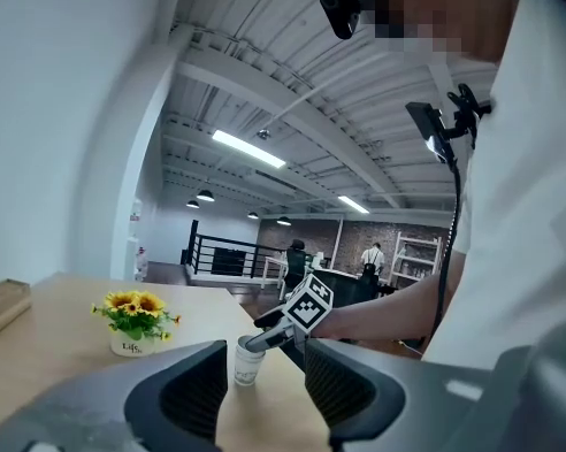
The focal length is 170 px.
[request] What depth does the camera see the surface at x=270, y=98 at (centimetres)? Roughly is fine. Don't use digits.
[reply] One hundred seventy-three centimetres.
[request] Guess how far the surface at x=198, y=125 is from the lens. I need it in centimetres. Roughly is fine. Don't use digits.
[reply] Two hundred eighty-three centimetres.
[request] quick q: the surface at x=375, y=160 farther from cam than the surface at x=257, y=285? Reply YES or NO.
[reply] NO.
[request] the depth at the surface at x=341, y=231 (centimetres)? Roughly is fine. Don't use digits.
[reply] Five hundred two centimetres.
